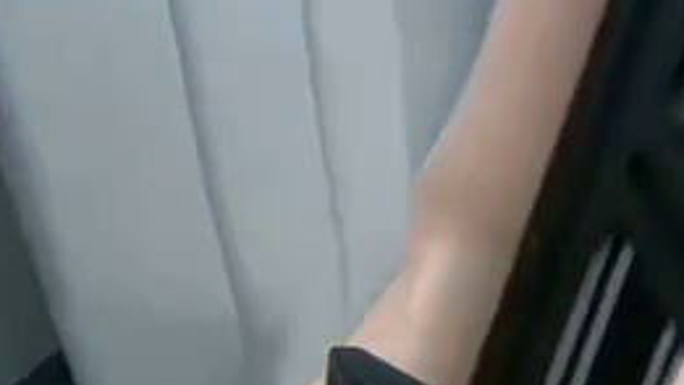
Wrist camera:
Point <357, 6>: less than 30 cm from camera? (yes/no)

yes

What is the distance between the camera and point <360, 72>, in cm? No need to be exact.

13

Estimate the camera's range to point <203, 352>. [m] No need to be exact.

0.11

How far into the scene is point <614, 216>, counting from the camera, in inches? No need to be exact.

11

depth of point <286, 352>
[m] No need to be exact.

0.12

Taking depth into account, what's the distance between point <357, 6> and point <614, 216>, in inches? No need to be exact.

6

